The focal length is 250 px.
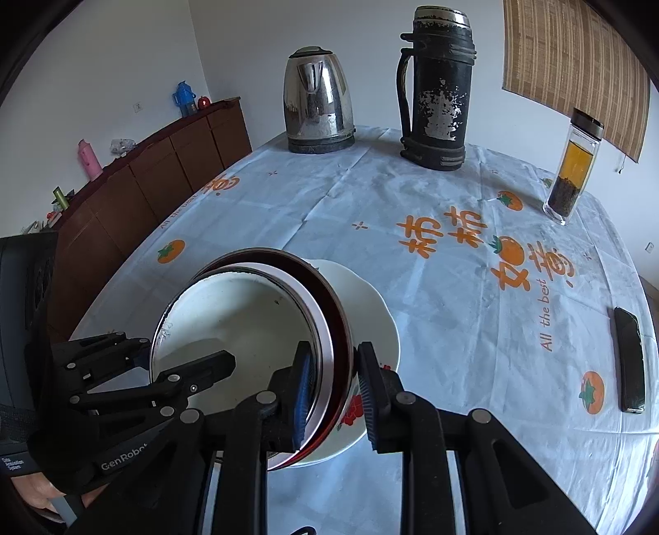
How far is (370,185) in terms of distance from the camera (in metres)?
0.397

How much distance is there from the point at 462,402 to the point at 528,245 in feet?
0.850

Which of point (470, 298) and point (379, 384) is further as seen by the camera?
point (470, 298)

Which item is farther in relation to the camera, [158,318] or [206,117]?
[206,117]

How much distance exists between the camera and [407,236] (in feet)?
1.023

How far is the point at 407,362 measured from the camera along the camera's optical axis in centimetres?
21.2

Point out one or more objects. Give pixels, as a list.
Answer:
- black phone (629, 361)

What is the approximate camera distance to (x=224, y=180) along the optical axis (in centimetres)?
47.4

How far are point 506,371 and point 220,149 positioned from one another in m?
2.474

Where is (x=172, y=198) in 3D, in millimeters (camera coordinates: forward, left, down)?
(1677, 1293, -693)

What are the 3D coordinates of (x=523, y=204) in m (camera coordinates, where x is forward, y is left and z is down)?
(0.350, -0.353, -0.145)

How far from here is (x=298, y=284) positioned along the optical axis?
0.422 ft

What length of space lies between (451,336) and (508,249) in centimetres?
17.2

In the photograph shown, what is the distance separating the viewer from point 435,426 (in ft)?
0.202

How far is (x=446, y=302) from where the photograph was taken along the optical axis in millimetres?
246

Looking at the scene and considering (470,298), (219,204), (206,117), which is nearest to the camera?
(470,298)

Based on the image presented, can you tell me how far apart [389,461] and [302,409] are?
13.8 centimetres

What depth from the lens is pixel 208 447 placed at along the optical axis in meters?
0.062
